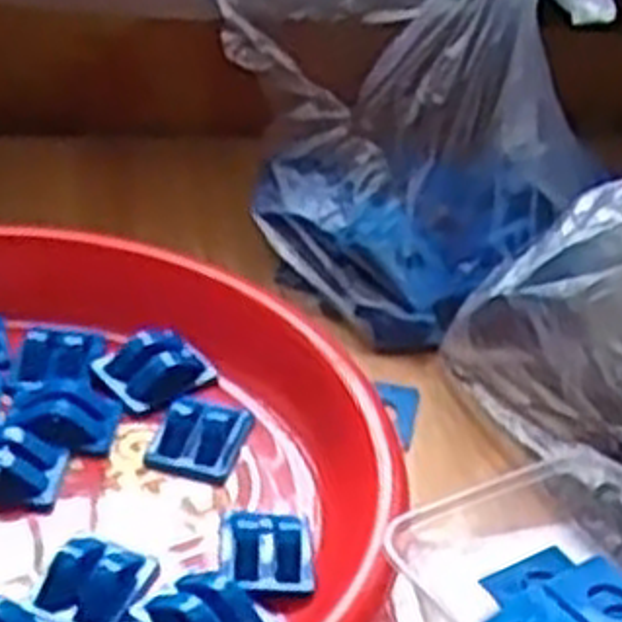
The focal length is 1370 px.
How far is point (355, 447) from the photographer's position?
20.67 inches

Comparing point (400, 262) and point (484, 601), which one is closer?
point (484, 601)

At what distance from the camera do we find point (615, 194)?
1.857ft

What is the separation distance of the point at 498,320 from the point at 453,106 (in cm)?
10.2

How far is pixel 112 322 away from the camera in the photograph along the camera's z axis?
0.61m

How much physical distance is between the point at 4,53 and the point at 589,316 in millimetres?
389

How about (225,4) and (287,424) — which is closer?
(287,424)

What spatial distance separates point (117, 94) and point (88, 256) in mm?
201

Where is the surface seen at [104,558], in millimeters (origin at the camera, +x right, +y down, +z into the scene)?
(-72, 87, 479)

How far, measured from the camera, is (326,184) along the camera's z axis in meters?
0.66

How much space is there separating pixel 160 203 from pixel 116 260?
125 mm

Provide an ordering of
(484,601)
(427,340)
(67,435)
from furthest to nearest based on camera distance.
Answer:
(427,340)
(67,435)
(484,601)

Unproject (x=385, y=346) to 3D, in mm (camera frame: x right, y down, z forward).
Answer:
(34, 16, 630)

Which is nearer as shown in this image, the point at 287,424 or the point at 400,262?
the point at 287,424

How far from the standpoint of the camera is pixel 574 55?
0.84 metres

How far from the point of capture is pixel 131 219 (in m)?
0.70

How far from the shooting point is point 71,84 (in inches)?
30.68

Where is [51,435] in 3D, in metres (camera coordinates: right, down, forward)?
(-0.102, 0.049, 0.544)

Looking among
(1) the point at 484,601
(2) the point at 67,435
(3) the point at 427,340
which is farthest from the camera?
(3) the point at 427,340

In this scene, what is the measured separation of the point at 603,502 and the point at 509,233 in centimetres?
14.5

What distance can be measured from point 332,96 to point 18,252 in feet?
0.56

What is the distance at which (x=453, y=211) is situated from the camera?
627mm

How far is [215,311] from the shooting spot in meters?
0.59
